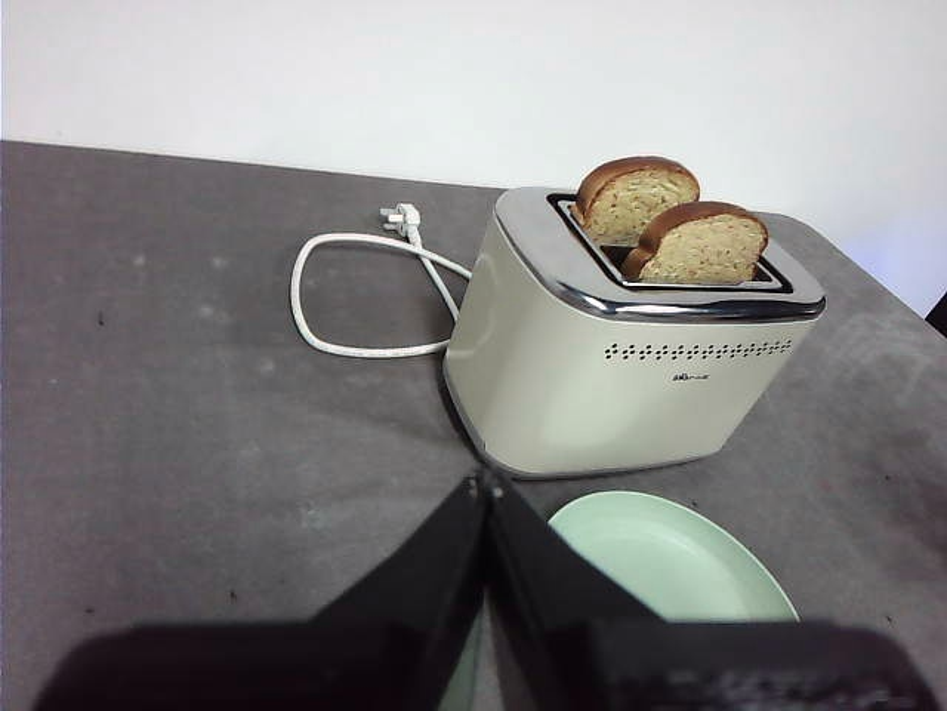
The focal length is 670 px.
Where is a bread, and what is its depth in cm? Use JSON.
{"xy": [699, 243], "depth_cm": 44.7}
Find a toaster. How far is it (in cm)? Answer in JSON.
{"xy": [583, 371], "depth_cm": 43.8}
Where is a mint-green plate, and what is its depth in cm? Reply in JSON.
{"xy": [659, 548], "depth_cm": 49.6}
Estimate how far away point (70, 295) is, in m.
0.538
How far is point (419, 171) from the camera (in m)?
0.869
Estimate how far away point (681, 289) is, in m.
0.444
